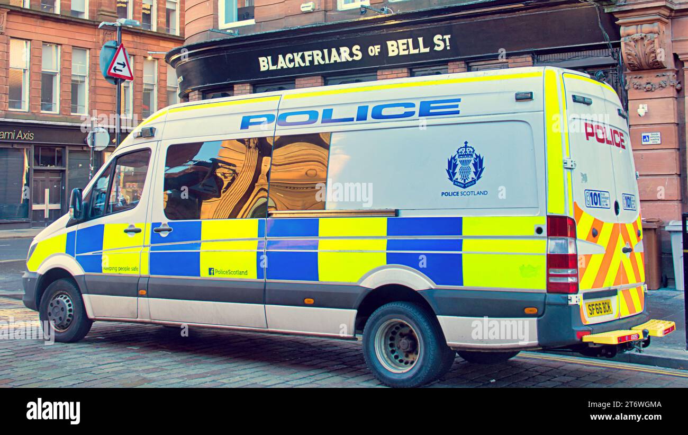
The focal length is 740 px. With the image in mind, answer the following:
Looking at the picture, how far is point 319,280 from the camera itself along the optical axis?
258 inches

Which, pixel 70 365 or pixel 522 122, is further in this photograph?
pixel 70 365

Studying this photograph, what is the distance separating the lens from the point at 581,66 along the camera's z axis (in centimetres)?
1287

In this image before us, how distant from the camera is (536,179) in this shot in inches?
219

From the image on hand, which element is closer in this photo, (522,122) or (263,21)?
(522,122)

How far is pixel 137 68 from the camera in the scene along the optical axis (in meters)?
35.4

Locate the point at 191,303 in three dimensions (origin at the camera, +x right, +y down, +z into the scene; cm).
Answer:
(-151, 85, 732)

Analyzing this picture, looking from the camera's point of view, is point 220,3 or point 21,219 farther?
point 21,219

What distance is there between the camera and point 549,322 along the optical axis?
17.9 ft

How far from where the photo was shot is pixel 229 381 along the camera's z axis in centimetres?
639

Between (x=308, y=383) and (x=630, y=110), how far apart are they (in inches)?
336

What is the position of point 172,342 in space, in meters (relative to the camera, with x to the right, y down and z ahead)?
(-1.96, 1.42, 8.46)

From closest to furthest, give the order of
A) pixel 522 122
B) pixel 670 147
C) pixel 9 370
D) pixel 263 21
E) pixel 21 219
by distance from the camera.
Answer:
1. pixel 522 122
2. pixel 9 370
3. pixel 670 147
4. pixel 263 21
5. pixel 21 219

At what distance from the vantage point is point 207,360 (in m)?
7.36

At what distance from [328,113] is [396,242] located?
1.39m

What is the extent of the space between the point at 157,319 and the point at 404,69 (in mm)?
9062

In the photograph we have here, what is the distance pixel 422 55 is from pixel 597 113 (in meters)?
8.91

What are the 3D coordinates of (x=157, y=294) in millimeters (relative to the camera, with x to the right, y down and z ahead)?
(-1897, 783, 7566)

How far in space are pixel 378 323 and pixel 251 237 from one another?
1.55m

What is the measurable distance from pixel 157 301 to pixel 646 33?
346 inches

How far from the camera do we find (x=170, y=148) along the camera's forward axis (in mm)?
7715

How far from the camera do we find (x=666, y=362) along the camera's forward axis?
7.10 metres

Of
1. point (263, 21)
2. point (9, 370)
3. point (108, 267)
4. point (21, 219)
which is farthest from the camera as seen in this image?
point (21, 219)
